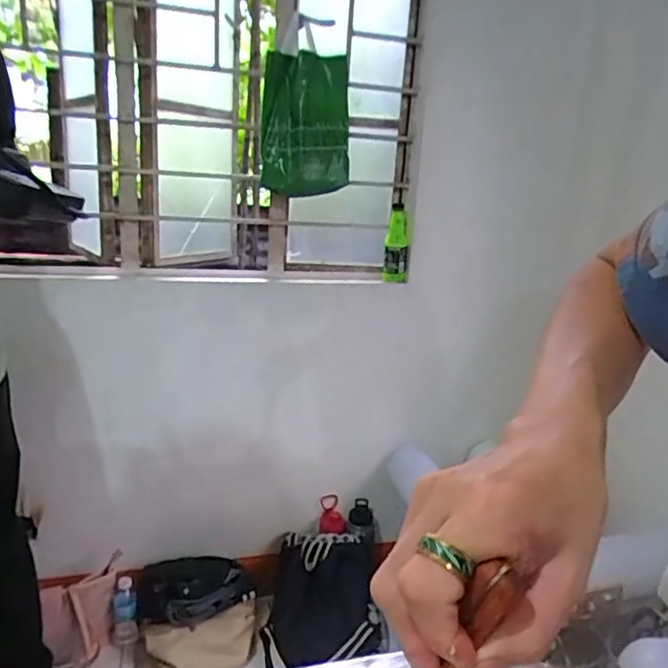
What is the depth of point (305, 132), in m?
1.275
